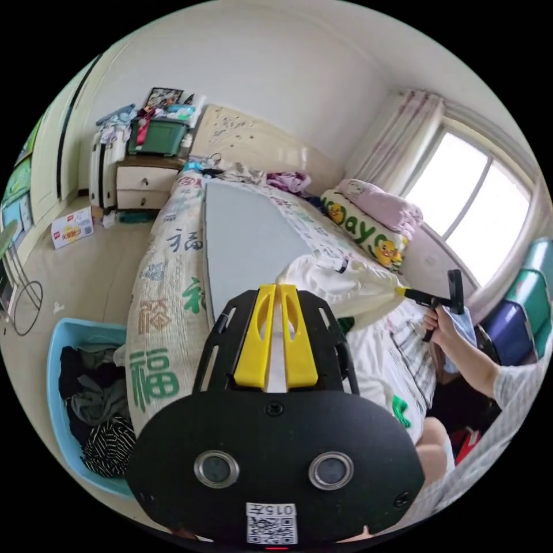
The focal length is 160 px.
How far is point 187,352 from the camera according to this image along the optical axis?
21.4cm

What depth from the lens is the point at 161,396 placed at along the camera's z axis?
0.498ft

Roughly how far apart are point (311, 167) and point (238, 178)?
1015mm

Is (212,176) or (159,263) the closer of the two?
(159,263)

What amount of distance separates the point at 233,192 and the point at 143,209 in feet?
2.357

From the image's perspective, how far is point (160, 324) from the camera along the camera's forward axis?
0.738 ft

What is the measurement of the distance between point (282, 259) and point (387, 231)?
0.907 metres

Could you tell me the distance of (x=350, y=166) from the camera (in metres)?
1.565

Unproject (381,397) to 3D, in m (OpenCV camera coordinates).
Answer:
(0.211, 0.236, 0.241)

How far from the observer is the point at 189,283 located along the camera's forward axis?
1.003ft

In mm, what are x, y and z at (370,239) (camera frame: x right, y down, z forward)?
(658, -299, 1024)

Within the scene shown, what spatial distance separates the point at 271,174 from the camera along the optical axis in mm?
1316

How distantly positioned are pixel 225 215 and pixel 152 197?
0.797 meters

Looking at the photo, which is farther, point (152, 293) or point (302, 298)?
point (152, 293)

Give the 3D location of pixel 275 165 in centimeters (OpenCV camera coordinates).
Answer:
(-2.3, -114.4, 134.3)

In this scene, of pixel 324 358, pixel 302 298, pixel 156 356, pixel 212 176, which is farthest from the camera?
pixel 212 176

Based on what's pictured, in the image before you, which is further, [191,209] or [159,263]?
[191,209]

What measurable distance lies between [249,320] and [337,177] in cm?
222.7

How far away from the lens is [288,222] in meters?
0.748

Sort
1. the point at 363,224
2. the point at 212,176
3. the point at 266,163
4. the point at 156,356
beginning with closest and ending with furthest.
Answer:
the point at 156,356
the point at 212,176
the point at 363,224
the point at 266,163

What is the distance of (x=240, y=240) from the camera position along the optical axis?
46.3 centimetres

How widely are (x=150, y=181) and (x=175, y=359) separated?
3.800 ft

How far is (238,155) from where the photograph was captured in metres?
1.144
